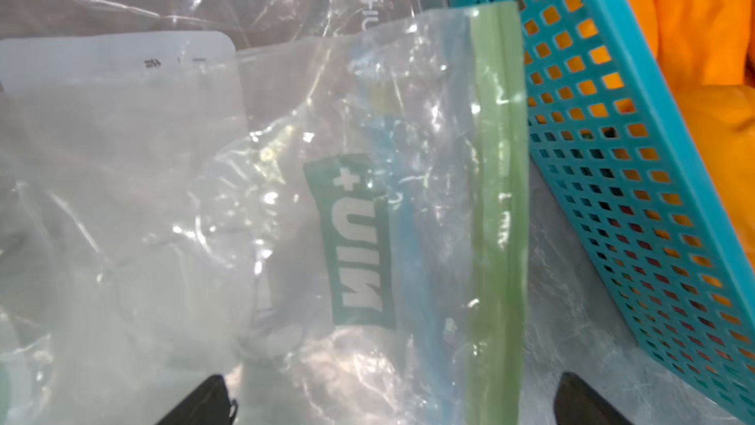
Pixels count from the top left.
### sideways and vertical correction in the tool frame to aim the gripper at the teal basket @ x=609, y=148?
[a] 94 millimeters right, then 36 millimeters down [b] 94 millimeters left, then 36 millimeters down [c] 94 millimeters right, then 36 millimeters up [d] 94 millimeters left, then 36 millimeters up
c

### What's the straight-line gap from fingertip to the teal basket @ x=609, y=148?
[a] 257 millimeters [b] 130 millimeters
b

